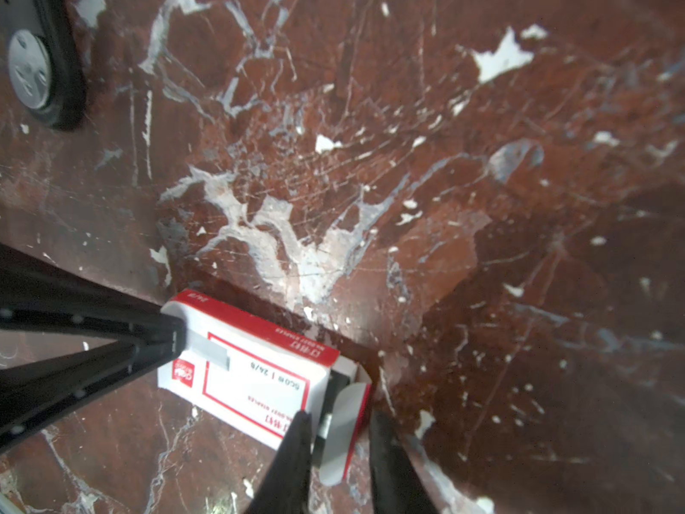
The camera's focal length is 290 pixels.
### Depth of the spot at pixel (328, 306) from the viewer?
0.100 metres

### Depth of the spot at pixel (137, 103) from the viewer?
0.117 metres

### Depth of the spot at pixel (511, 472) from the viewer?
0.087 metres

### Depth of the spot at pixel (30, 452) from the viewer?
0.213 metres

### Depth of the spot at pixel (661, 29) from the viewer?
0.062 metres

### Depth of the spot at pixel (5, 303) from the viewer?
0.072 metres

